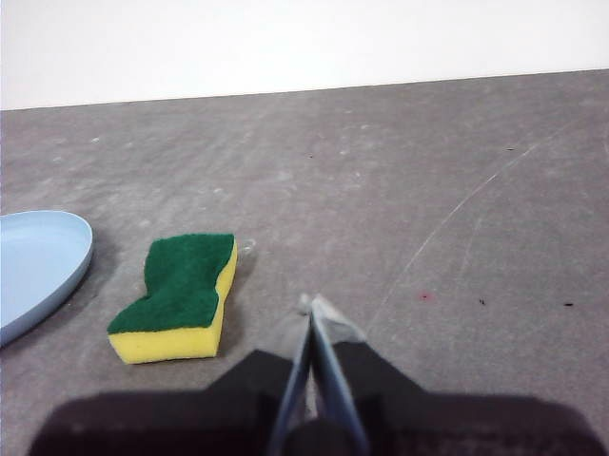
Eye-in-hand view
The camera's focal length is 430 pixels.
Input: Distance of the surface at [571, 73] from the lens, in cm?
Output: 67.4 cm
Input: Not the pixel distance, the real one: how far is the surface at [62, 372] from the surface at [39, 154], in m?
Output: 0.498 m
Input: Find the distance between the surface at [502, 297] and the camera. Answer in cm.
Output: 29.4 cm
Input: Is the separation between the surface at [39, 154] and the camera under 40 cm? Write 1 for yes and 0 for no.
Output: 0
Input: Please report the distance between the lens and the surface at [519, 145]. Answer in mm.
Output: 482 mm
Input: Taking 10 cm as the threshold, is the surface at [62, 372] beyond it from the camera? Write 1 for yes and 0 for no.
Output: 1
